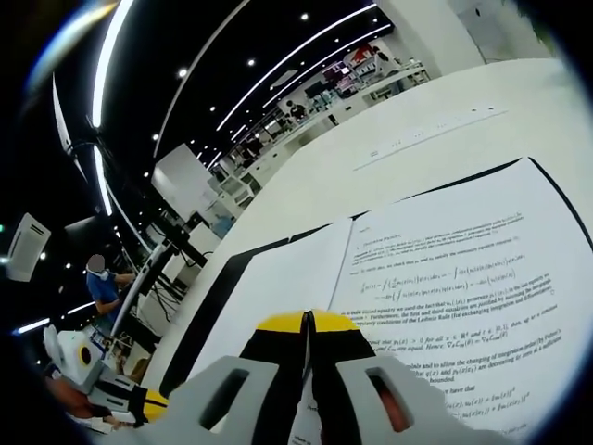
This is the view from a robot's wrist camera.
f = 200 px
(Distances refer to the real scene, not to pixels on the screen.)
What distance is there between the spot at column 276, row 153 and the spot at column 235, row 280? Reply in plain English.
As the crow flies, the spot at column 276, row 153 to the spot at column 235, row 280 is 96.9 inches.
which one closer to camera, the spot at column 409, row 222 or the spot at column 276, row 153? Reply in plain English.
When the spot at column 409, row 222 and the spot at column 276, row 153 are compared by distance to the camera, the closer is the spot at column 409, row 222.
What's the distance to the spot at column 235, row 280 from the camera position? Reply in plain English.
The range from the camera to the spot at column 235, row 280 is 11.6 inches.
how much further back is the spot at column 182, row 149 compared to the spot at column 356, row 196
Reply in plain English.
The additional distance from the camera to the spot at column 182, row 149, beyond the spot at column 356, row 196, is 145.7 inches.
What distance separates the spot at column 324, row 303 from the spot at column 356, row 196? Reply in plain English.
distance from the spot at column 324, row 303 to the spot at column 356, row 196 is roughly 6.0 inches
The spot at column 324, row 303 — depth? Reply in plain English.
In camera coordinates, the spot at column 324, row 303 has a depth of 5.6 inches.
